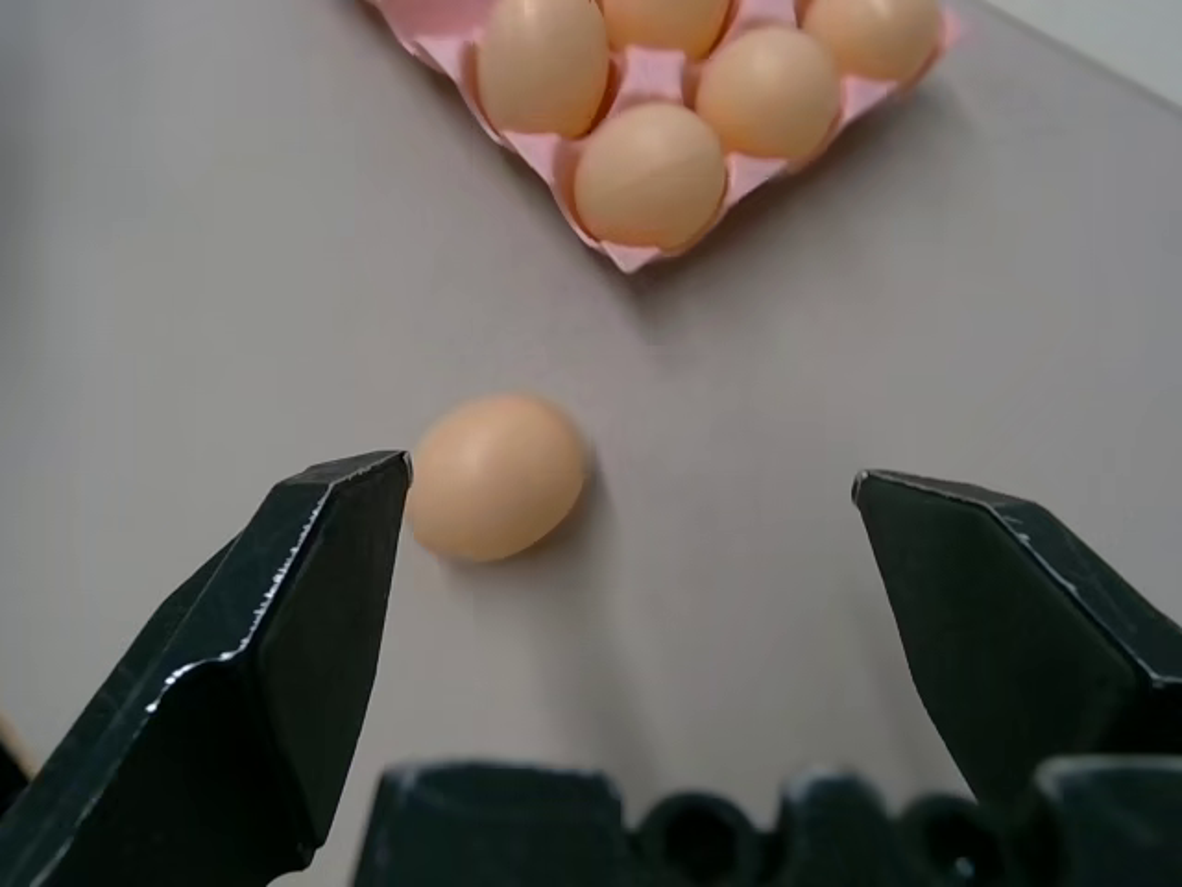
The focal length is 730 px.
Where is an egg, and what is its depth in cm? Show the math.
Pixel: (543, 56)
Opposite edges: (477, 68), (608, 68)
Span in the image = 608 − 477 = 131 px
Physical span ≈ 3.6 cm
Distance = focal length × physical span / span in the image = 730 × 3.6 / 131 = 20.1 cm
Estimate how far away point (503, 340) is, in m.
0.217
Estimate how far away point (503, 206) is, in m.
0.239
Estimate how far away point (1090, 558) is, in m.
0.067
